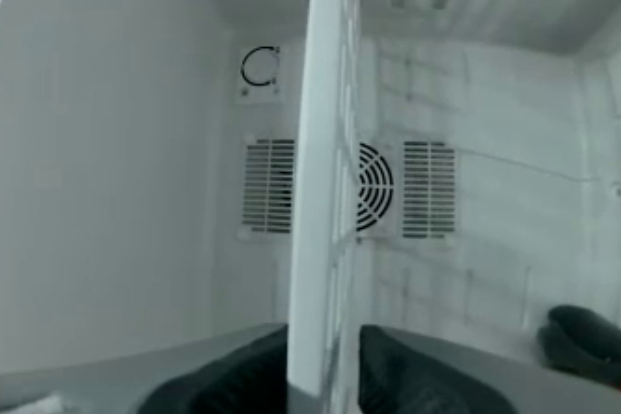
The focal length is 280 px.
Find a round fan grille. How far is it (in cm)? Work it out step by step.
Location: (375, 193)
Endpoints: (374, 225), (376, 150)
Span in pixels = √((376 - 374)² + (225 - 150)²) = 75 px
True span ≈ 6.6 cm
Depth = focal length · true span / span in pixels = 280 · 6.6 / 75 = 24.6 cm
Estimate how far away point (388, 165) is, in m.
0.247
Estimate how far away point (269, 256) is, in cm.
25.2
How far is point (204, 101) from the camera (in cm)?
24.6
